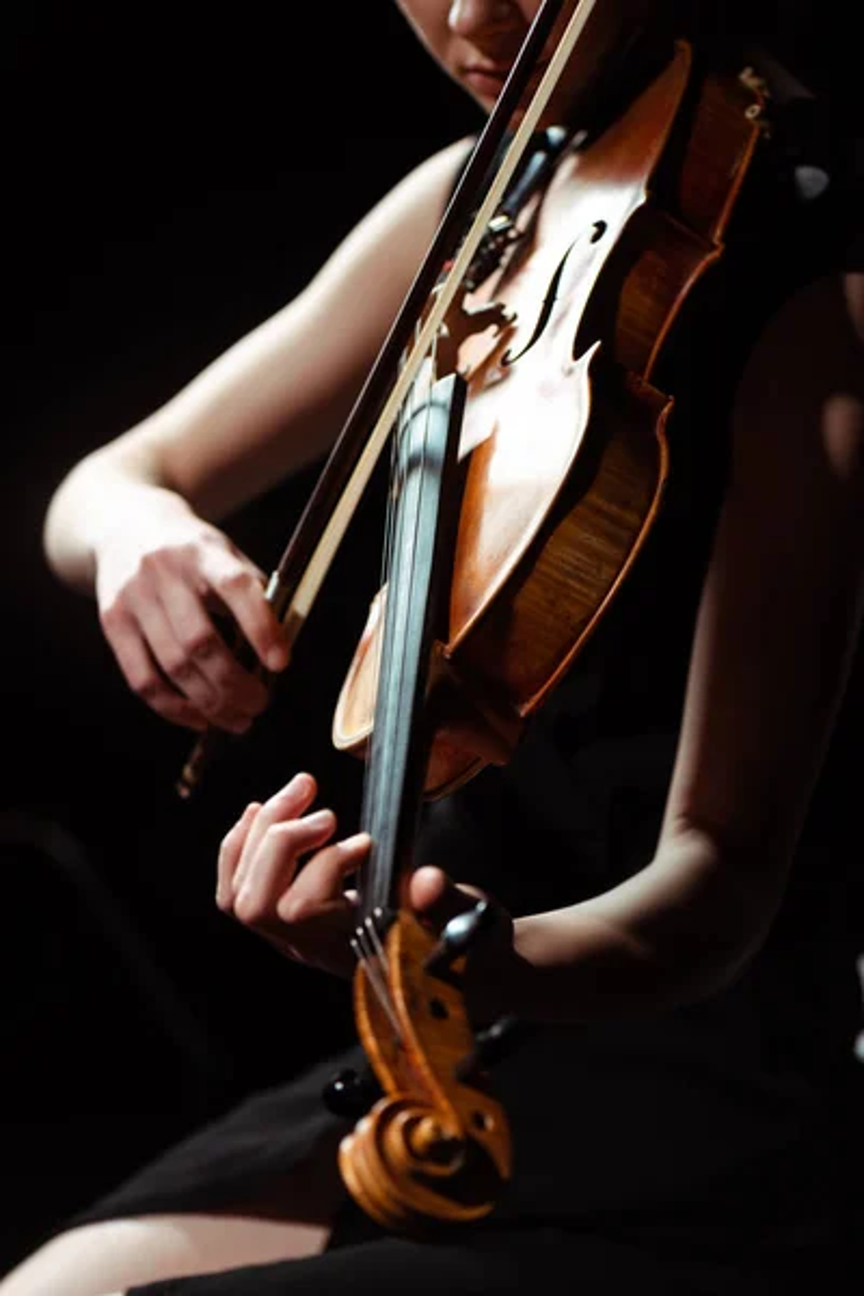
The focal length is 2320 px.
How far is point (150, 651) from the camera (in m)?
1.125
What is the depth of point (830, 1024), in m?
1.087
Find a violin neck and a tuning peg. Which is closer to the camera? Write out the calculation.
Violin neck: pixel (411, 638), depth ≈ 87.5 cm
Tuning peg: pixel (461, 936), depth ≈ 75.0 cm
Compare the depths: 75.0 < 87.5
Closer to the camera: tuning peg
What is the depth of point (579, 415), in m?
0.898
